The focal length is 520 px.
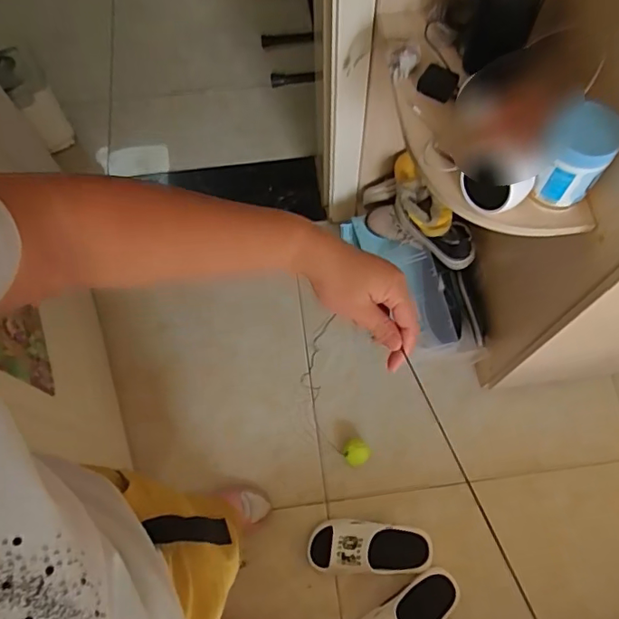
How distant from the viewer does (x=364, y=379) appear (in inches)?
56.79

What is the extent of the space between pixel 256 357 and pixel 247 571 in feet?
1.677

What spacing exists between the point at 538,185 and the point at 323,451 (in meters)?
0.794

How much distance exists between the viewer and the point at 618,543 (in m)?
1.268

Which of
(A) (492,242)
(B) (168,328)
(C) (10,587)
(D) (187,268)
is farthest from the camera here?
(B) (168,328)

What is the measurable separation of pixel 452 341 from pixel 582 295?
45.0 cm

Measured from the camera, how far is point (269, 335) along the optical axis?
132.9cm

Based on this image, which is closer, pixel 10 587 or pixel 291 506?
pixel 10 587

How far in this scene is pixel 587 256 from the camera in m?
0.804

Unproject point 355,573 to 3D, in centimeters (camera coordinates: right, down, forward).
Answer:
(10.6, 61.4, 118.3)

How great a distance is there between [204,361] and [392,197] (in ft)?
2.163

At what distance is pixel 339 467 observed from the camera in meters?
1.244

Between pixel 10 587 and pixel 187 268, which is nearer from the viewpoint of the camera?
pixel 10 587

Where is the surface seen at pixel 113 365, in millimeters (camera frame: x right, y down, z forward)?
(-556, 159, 1474)

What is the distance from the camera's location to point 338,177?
141.1 cm

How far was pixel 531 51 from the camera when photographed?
824 millimetres

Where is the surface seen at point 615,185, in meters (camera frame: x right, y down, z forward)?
(0.432, -0.174, 0.722)

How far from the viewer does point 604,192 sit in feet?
2.432

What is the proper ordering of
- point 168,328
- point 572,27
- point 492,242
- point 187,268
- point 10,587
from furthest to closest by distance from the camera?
1. point 168,328
2. point 492,242
3. point 572,27
4. point 187,268
5. point 10,587

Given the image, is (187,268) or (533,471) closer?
(187,268)

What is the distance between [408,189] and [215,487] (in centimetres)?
87.8

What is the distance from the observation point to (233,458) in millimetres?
1319

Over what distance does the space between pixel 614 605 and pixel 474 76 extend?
128.0 cm
